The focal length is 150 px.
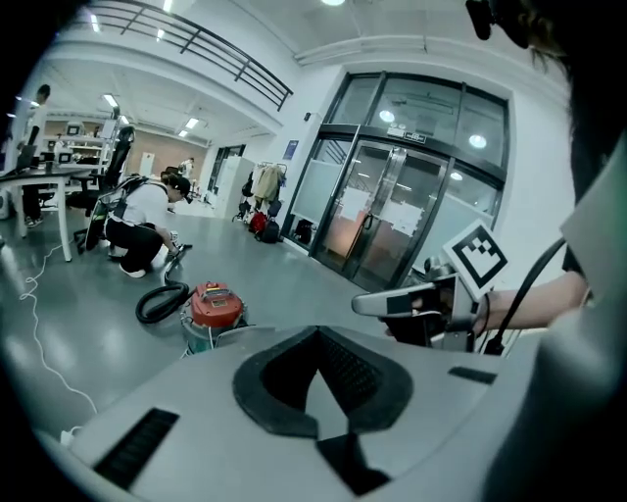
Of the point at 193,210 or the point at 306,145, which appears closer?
the point at 306,145

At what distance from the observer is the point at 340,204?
2648mm

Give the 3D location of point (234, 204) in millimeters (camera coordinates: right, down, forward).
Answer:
(-2193, -1227, 3534)

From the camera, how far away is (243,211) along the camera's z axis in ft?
10.296

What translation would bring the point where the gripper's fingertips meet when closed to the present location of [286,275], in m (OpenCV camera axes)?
(-0.430, 0.285, 1.883)

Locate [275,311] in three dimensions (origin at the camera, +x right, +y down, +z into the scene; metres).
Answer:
(-0.380, 0.558, 1.271)

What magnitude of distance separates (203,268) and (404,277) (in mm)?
2653

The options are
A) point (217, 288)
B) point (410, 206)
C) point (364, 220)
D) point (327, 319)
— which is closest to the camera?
point (217, 288)

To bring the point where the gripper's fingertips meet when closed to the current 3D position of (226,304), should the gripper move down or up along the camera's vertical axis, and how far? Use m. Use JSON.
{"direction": "down", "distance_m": 0.187}

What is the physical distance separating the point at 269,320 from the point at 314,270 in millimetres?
1432

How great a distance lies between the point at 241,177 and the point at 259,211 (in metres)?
1.223

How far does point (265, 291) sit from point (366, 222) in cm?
189.6

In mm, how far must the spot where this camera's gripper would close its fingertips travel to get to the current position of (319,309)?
1565

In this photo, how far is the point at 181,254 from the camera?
53.23 inches

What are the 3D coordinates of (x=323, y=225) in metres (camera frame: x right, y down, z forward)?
(0.127, -0.492, 2.809)

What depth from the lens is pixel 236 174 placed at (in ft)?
10.689

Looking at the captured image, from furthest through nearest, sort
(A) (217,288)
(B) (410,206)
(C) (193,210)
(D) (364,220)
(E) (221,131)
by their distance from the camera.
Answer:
(E) (221,131) > (C) (193,210) > (D) (364,220) > (B) (410,206) > (A) (217,288)

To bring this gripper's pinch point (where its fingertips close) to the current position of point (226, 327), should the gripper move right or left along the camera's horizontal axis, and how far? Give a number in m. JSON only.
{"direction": "left", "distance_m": 0.394}

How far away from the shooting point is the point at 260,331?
572 mm

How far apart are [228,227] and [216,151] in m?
6.002

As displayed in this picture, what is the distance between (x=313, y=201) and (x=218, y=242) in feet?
6.377

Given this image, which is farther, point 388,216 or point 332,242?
point 332,242

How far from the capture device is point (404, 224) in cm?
208.7

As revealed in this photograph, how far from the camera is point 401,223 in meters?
2.107

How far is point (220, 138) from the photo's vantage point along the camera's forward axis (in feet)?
15.720

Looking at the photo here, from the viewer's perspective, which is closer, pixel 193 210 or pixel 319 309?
pixel 319 309

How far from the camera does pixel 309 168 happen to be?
300.2 cm
